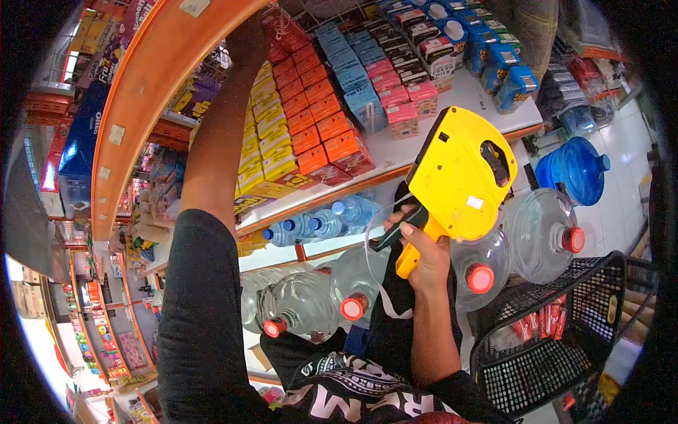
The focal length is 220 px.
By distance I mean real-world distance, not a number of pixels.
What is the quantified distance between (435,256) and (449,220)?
0.047m

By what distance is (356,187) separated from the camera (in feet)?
1.502

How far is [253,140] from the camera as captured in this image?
38.4 cm

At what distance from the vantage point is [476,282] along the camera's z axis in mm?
341

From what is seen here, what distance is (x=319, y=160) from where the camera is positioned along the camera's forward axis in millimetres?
334

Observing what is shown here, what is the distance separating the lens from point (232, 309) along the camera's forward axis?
0.639 feet

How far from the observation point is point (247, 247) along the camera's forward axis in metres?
0.885

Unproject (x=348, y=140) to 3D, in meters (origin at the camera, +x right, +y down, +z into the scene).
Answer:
(0.018, -0.114, 0.314)

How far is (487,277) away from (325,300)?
522 mm

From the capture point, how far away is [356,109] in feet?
1.026

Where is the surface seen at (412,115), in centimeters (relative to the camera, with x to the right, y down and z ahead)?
(12.2, -16.0, 30.7)

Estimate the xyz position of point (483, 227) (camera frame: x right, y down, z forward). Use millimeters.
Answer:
(183, 15, 225)

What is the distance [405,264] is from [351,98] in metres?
0.265

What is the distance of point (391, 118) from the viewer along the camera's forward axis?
0.322m

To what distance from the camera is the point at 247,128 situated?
39.1 cm
